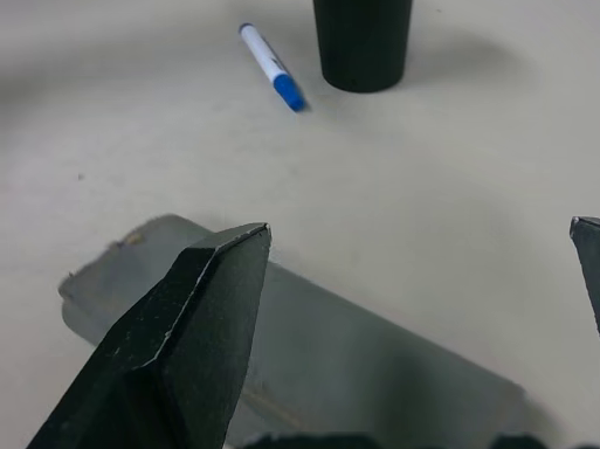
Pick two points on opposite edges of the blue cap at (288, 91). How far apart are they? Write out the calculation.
Physical size: about 2.5 cm
Edges: (277, 76), (302, 108)
Size in the image = sqrt((302 - 277)^2 + (108 - 76)^2) = 41 px
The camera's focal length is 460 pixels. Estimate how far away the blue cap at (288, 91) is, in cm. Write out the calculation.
Depth = focal length * physical size / size in the image = 460 * 2.5 / 41 = 28.0 cm
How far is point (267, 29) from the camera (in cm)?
37.5
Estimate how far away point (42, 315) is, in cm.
18.2
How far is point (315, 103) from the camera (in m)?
0.298
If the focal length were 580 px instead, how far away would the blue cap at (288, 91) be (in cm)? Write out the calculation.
Depth = focal length * physical size / size in the image = 580 * 2.5 / 41 = 35.4 cm
